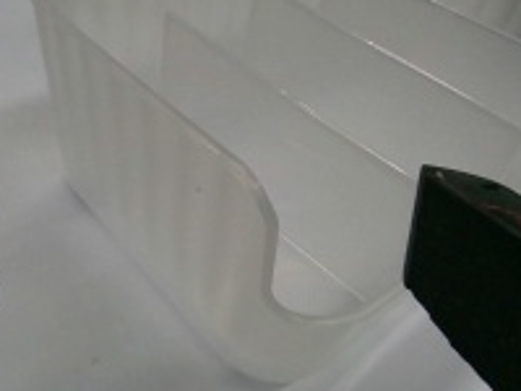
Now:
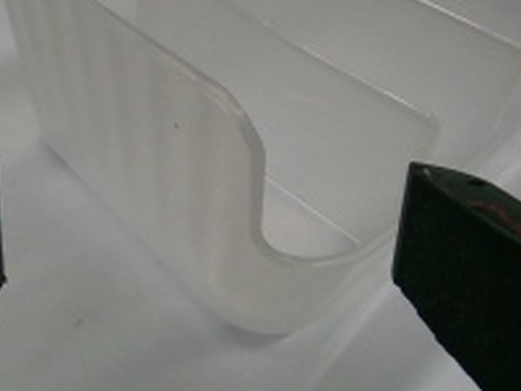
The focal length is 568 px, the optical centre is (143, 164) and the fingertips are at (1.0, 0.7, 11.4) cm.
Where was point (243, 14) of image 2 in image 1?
[261, 82]
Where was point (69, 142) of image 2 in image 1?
[93, 190]
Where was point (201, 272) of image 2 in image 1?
[212, 321]
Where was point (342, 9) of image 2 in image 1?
[353, 78]
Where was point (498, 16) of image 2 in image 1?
[500, 91]
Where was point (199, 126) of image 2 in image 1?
[219, 194]
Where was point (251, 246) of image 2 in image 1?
[260, 302]
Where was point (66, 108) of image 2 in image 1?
[93, 158]
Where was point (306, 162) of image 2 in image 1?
[314, 222]
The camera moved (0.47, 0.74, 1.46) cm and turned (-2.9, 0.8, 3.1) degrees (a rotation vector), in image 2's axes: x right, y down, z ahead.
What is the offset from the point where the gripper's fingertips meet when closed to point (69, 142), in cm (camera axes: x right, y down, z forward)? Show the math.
Same point in image 1: (93, 190)
Lens distortion: small
With the camera's turn undone = (93, 190) rotated by (2.9, -0.8, -3.1) degrees = (86, 164)
Disparity in y = 164 − 142 = 22 px
Pixels from centre = 164 − 164 = 0 px
Depth = (focal length × move down − pixels from centre × move ahead) ÷ disparity = (568 × 0.74 − 0 × 1.46) ÷ 22 = (420.32 − 0) ÷ 22 = 420.32 ÷ 22 = 19.1 cm
Right of the camera = (x − centre x) × depth ÷ focal length = (69 − 143) × 19.1 ÷ 568 = -2.5 cm
Down from the camera = (y − centre y) × depth ÷ focal length = (142 − 164) × 19.1 ÷ 568 = -0.7 cm
Offset = (right, down, depth) − fingertips = (-2.5, -0.7, 19.1) − (1.0, 0.7, 11.4) = (-3.5, -1.4, 7.7) cm
Between the fingers? no
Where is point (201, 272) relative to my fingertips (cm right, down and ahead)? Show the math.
Same point in image 1: (212, 321)
Lens distortion: small
With the camera's turn undone = (212, 321) rotated by (2.9, -0.8, -3.1) degrees = (211, 287)
Disparity in y = 287 − 272 = 15 px
Pixels from centre = 287 − 164 = 123 px
Depth = (focal length × move down − pixels from centre × move ahead) ÷ disparity = (568 × 0.74 − 123 × 1.46) ÷ 15 = (420.32 − 179.58) ÷ 15 = 240.74 ÷ 15 = 16.0 cm
Right of the camera = (x − centre x) × depth ÷ focal length = (201 − 143) × 16.0 ÷ 568 = 1.6 cm
Down from the camera = (y − centre y) × depth ÷ focal length = (272 − 164) × 16.0 ÷ 568 = 3.0 cm
Offset = (right, down, depth) − fingertips = (1.6, 3.0, 16.0) − (1.0, 0.7, 11.4) = (0.6, 2.3, 4.6) cm
Between the fingers? no
